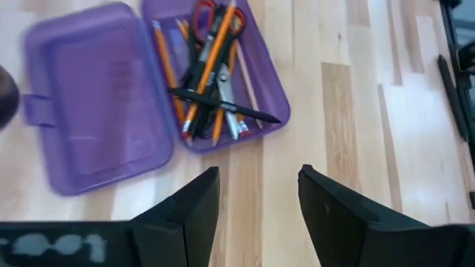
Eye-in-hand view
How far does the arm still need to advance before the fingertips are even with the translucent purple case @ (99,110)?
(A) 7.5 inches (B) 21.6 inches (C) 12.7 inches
A
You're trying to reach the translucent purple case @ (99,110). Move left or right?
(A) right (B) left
B
